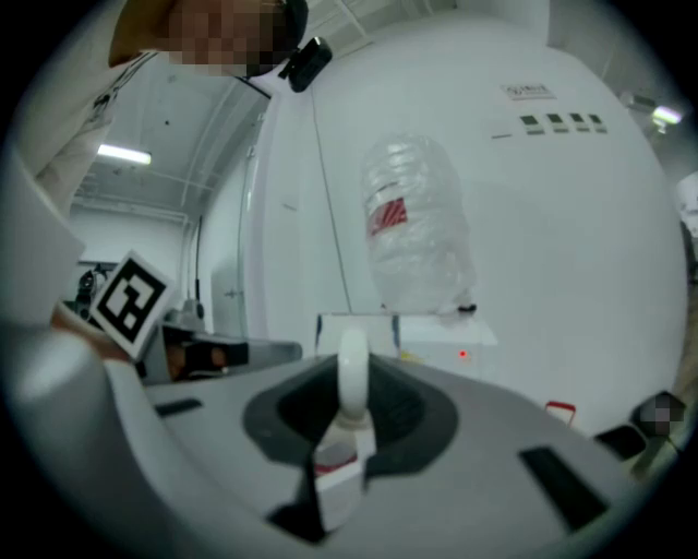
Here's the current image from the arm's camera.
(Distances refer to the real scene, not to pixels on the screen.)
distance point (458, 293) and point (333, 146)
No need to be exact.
The straight-line distance between point (458, 293) and point (333, 146) is 0.89 meters.
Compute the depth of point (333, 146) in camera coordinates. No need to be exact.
From where the picture was taken, point (333, 146) is about 0.73 meters away.
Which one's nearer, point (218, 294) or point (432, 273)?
From the camera's viewpoint, the closer of point (218, 294) and point (432, 273) is point (432, 273).
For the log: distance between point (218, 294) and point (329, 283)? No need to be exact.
distance from point (218, 294) to point (329, 283) is roughly 1.85 meters
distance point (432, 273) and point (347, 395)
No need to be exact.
The estimated distance from point (347, 395) to point (432, 273) is 0.25 meters.
